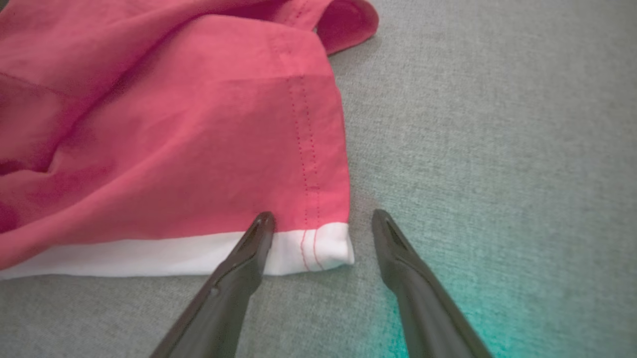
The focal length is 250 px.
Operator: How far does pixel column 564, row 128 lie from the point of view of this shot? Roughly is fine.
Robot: Around 11 centimetres
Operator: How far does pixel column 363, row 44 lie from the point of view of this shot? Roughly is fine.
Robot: Around 15 centimetres
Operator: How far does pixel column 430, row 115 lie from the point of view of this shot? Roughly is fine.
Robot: Around 12 centimetres
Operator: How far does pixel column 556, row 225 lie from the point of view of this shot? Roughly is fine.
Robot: Around 9 centimetres
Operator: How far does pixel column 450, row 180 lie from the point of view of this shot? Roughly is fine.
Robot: Around 10 centimetres
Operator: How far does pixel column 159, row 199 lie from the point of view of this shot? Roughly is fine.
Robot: Around 9 centimetres
